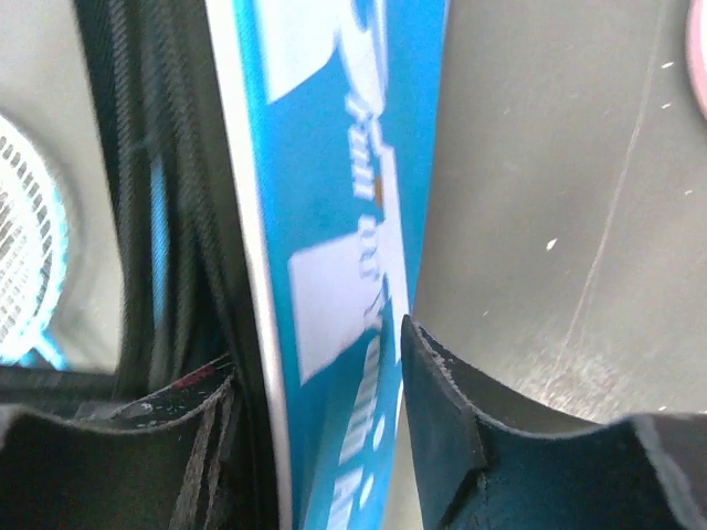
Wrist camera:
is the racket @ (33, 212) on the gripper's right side nope
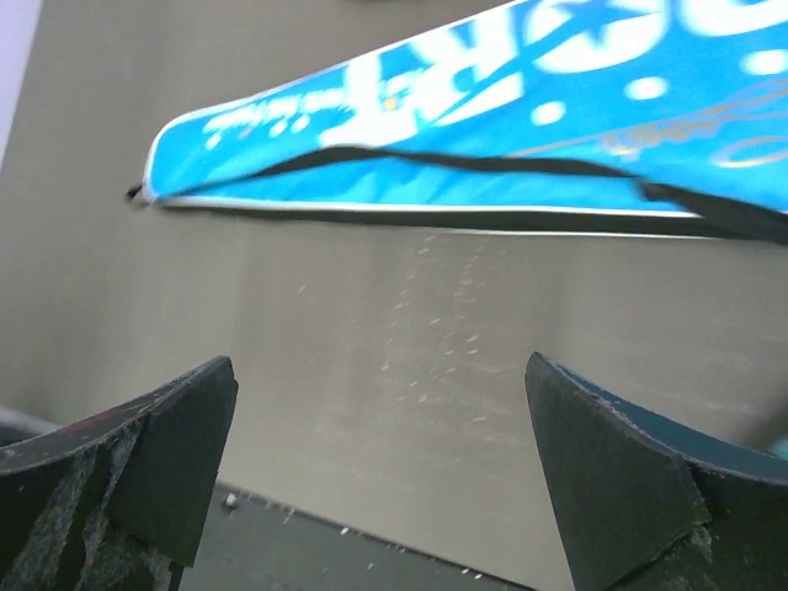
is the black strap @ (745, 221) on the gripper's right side yep
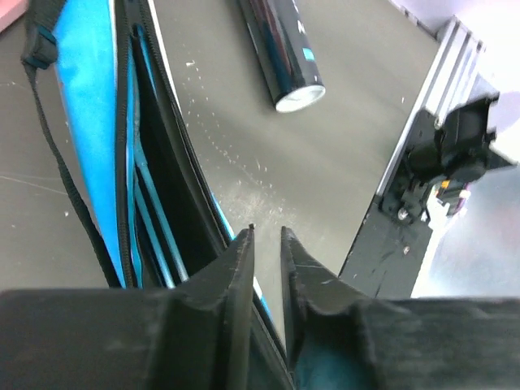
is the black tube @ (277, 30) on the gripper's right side yep
